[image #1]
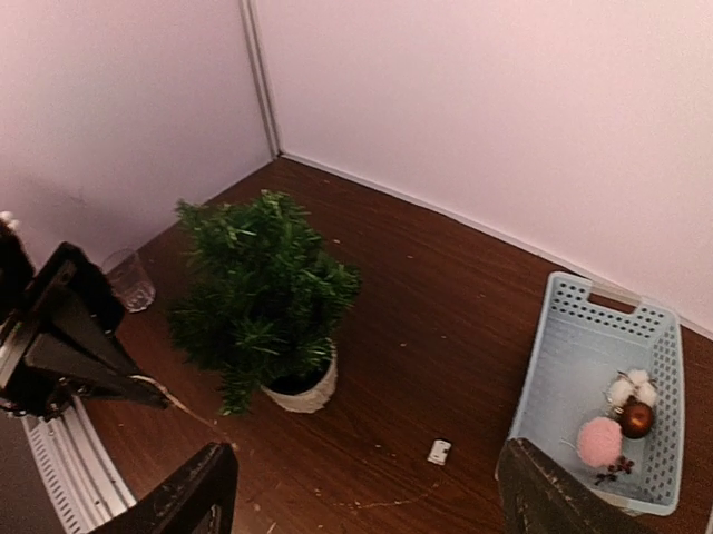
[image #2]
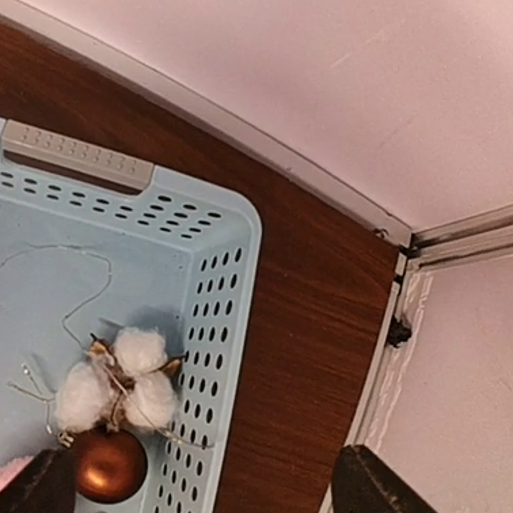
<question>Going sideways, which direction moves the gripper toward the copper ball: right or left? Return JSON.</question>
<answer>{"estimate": "left"}</answer>
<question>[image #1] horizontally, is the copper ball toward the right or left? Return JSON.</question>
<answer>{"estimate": "right"}</answer>
